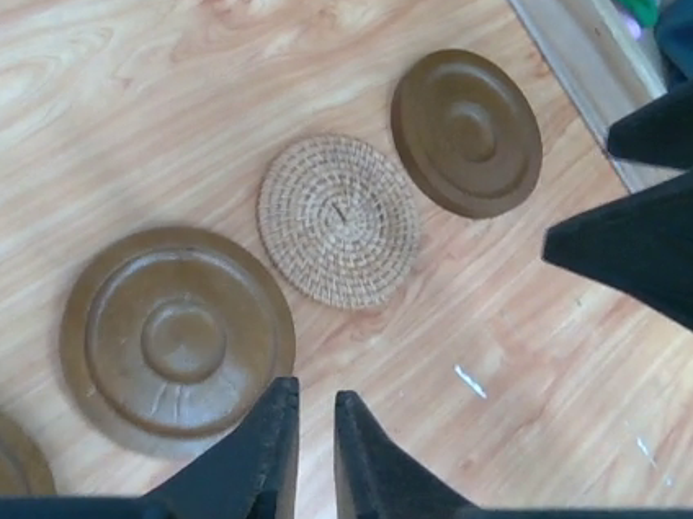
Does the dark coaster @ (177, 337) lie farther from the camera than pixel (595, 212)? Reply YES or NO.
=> YES.
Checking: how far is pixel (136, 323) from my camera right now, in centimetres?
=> 28.5 cm.
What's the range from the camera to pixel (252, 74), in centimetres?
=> 35.9 cm.
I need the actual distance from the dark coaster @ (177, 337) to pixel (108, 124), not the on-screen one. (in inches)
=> 4.3 in.
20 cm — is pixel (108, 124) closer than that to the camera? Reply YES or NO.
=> NO.
